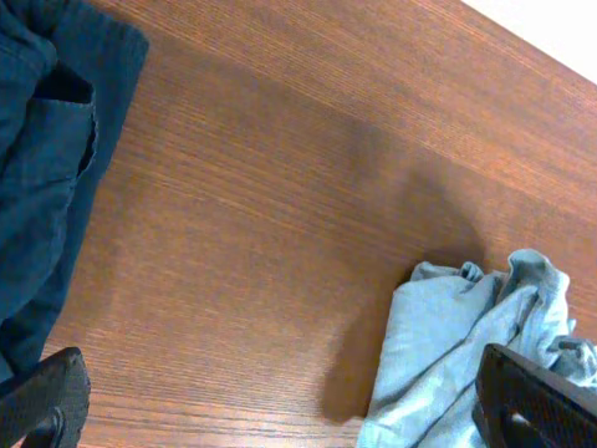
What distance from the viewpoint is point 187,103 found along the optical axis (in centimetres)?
28.6

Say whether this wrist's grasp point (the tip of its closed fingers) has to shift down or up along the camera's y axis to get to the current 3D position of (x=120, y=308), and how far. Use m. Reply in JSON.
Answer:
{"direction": "down", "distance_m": 0.022}

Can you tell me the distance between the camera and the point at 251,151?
0.993 feet

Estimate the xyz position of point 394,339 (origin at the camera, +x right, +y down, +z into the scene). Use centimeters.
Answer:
(7.5, 8.9, 31.5)

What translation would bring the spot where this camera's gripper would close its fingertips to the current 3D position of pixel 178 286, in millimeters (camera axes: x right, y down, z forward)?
(-81, 10, 186)

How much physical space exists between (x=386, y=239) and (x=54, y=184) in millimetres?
247

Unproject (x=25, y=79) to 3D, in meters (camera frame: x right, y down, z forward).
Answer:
(-0.124, -0.066, 0.178)

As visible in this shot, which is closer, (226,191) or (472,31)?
(226,191)

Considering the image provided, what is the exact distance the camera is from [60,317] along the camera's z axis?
25.3 centimetres

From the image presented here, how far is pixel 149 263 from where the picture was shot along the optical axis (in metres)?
0.274

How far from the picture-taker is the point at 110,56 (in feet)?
0.843

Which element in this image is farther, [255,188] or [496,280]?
[496,280]

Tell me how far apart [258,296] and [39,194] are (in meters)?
0.161

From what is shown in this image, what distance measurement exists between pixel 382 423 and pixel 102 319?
21.4 centimetres

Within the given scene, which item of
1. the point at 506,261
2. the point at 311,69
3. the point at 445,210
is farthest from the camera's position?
the point at 506,261

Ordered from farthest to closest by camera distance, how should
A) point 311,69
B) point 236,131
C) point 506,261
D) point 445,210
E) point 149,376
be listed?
1. point 506,261
2. point 445,210
3. point 311,69
4. point 236,131
5. point 149,376

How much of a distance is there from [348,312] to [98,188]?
0.209 m

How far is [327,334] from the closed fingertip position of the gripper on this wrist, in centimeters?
23.5

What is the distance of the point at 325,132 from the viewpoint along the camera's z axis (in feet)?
1.066

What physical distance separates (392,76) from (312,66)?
74mm

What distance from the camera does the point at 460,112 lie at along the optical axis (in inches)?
14.79

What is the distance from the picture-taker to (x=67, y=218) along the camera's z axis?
0.782 ft

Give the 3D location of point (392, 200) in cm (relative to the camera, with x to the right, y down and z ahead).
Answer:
(8.0, -2.0, 34.7)

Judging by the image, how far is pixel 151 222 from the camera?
275 millimetres

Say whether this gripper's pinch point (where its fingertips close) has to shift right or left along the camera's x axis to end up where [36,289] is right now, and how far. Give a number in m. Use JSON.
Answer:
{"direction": "left", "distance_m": 0.137}

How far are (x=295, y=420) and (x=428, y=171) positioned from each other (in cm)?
23.6
